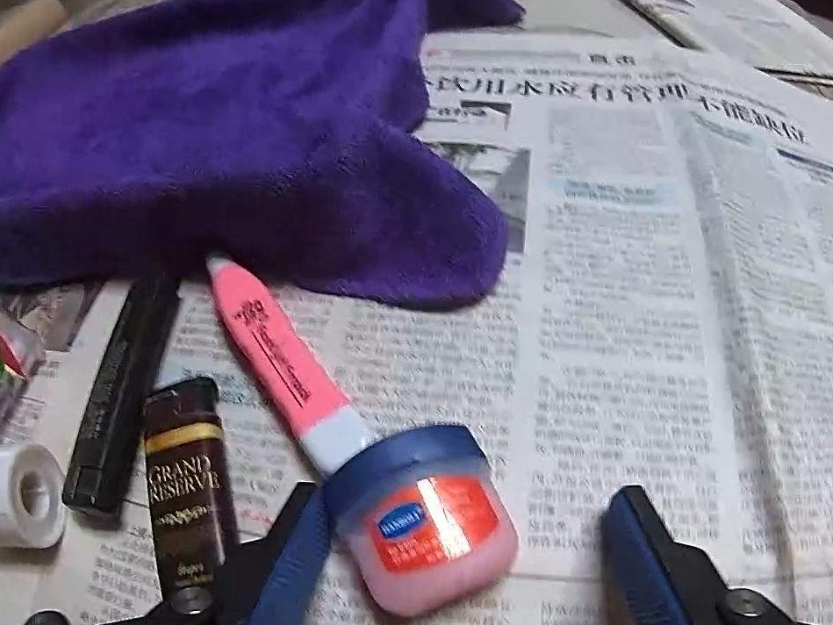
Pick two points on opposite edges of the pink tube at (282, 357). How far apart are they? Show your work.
Physical size ≈ 1.6 cm
Endpoints: (255, 378), (305, 341)
Size in the image = √((305 − 255)² + (378 − 341)²) = 62 px
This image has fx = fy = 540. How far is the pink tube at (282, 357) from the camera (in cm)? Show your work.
Depth = focal length × physical size / size in the image = 540 × 1.6 / 62 = 13.9 cm
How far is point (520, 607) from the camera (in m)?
0.111
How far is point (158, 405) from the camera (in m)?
0.127
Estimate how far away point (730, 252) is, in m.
0.168
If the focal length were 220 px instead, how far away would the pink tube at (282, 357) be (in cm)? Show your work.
Depth = focal length × physical size / size in the image = 220 × 1.6 / 62 = 5.7 cm
